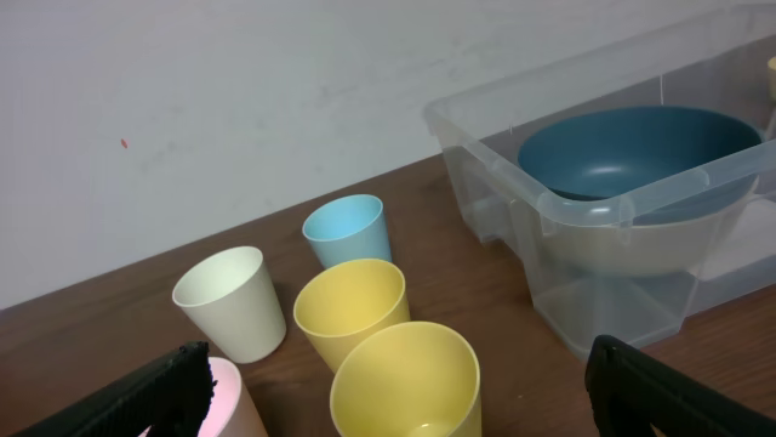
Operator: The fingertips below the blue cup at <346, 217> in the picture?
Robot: Yes.
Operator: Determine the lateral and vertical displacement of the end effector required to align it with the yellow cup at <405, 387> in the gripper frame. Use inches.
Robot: 0.4in to the right, 5.1in down.
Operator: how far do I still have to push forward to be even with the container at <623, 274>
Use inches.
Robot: 4.8in.
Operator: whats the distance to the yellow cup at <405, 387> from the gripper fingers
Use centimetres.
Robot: 16.5cm.
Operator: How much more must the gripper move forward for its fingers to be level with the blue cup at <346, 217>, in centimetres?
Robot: 27.1cm.
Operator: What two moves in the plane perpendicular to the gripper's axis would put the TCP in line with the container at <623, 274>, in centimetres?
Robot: 13.8cm to the right, 5.9cm down.
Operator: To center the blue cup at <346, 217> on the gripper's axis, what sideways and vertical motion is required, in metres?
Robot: 0.043m to the left, 0.094m down.
